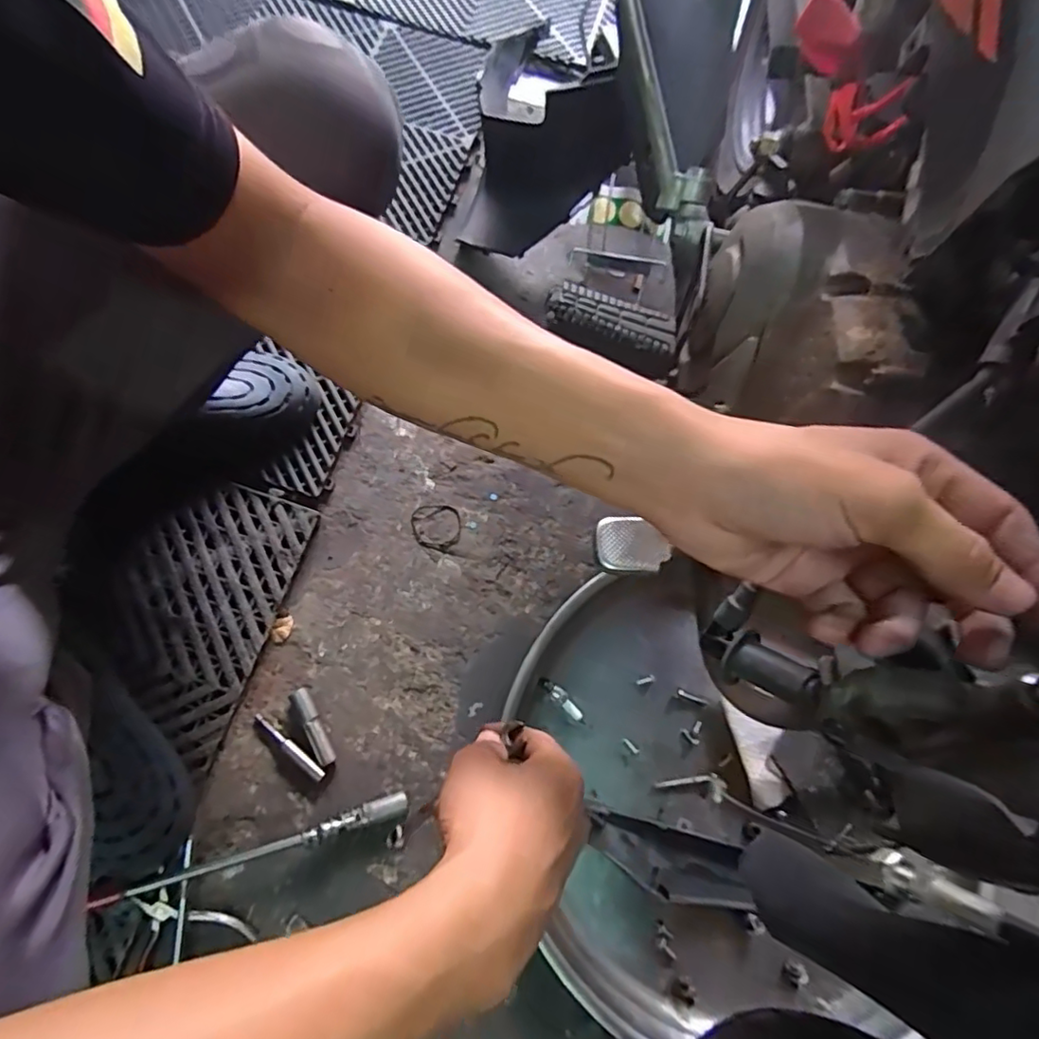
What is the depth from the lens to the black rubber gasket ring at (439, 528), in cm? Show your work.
Edge pixels: (410, 527), (463, 527)
True size across the view ≈ 6.0 cm
Size in the image = 463 - 410 = 53 px
Focal length ≈ 590 px
Depth = focal length · true size / size in the image = 590 · 6.0 / 53 = 66.8 cm
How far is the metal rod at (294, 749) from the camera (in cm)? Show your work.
Edge pixels: (254, 718), (323, 780)
True size across the view ≈ 9.2 cm
Size in the image = √((323 - 254)² + (780 - 718)²) = 93 px
Depth = focal length · true size / size in the image = 590 · 9.2 / 93 = 58.4 cm
